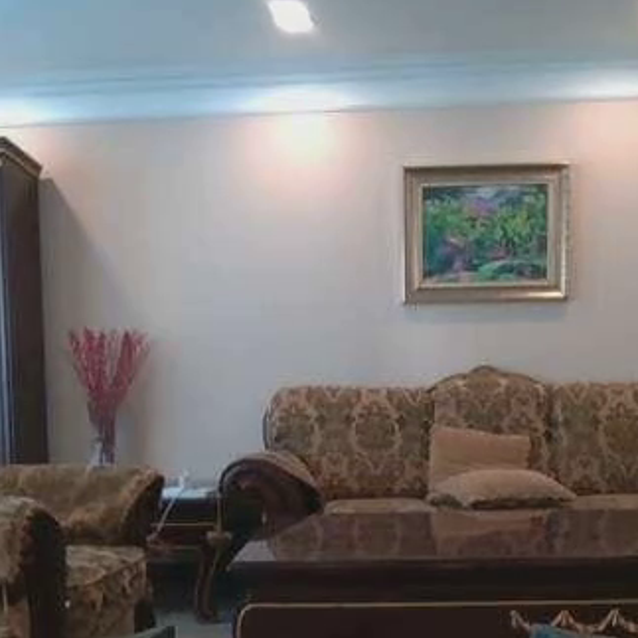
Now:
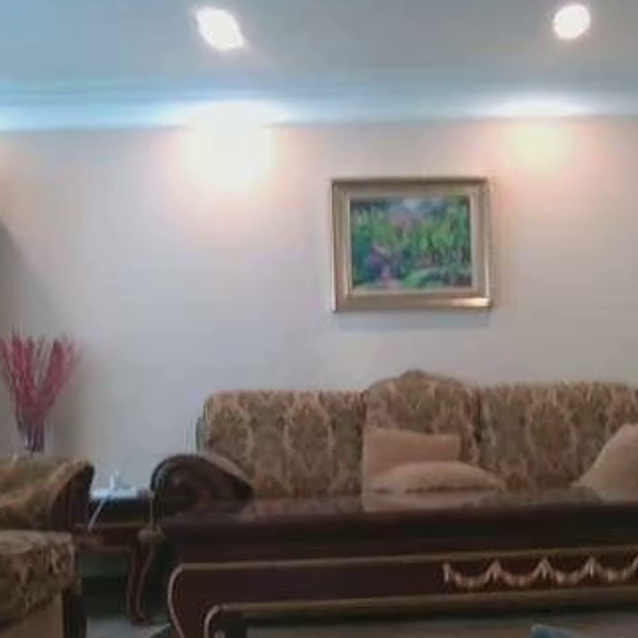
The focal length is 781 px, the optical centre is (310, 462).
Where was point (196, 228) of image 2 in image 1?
[265, 218]
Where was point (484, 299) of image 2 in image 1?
[560, 291]
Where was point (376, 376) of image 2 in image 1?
[445, 372]
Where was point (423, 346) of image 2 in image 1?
[494, 340]
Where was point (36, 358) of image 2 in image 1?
[107, 352]
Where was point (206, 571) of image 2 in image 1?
[274, 610]
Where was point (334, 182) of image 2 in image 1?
[407, 170]
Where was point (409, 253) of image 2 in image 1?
[483, 244]
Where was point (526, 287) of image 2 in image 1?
[604, 279]
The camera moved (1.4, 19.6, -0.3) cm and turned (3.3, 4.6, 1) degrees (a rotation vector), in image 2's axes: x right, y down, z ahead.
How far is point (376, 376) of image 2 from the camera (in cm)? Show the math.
Match in image 1: (445, 372)
Lens distortion: small
Corrected for the turn = (445, 372) rotated by (-3.3, -4.6, -1) degrees = (379, 416)
Disparity in y = 416 - 376 = 40 px
Pixels from centre = 416 - 462 = -46 px
Depth = (focal length × move down - pixels from centre × move ahead) / disparity = (781 × 19.6 - (-46) × (-0.3)) / 40 = (15307.6 - 13.8) / 40 = 15293.8 / 40 = 382.3 cm
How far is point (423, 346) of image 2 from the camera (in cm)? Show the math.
Match in image 1: (494, 340)
Lens distortion: small
Corrected for the turn = (494, 340) rotated by (-3.3, -4.6, -1) degrees = (426, 385)
Disparity in y = 385 - 346 = 39 px
Pixels from centre = 385 - 462 = -77 px
Depth = (focal length × move down - pixels from centre × move ahead) / disparity = (781 × 19.6 - (-77) × (-0.3)) / 39 = (15307.6 - 23.1) / 39 = 15284.5 / 39 = 391.9 cm
